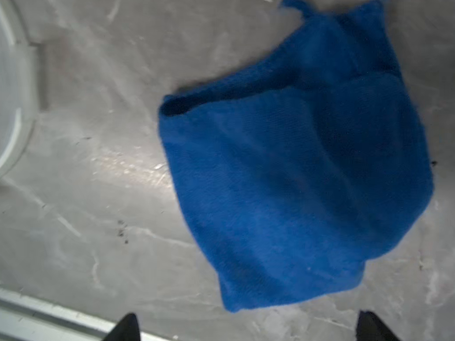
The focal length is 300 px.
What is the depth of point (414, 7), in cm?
15.9
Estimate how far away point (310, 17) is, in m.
0.163
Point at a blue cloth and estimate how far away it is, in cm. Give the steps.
Position in the image: (308, 203)
Edges: (175, 189), (416, 111)
Span in the image = √((416 - 175)² + (189 - 111)²) = 253 px
Real span ≈ 13.8 cm
Distance = focal length × real span / span in the image = 300 × 13.8 / 253 = 16.4 cm
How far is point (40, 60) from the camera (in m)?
0.184
